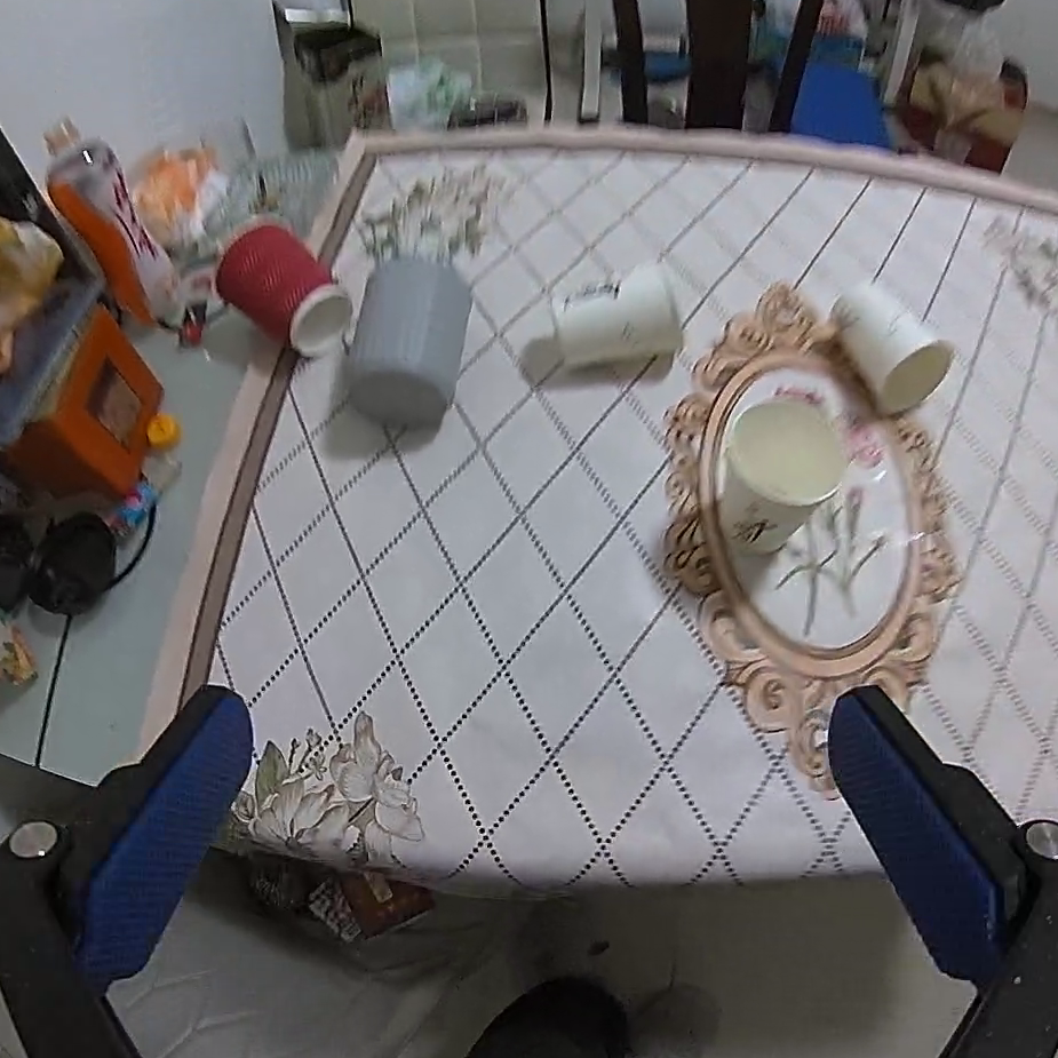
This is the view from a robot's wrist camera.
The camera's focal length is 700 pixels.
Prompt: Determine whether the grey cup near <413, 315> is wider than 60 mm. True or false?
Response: true

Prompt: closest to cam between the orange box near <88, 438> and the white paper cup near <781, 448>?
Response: the white paper cup

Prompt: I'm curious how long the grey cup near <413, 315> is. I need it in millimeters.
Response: approximately 125 mm

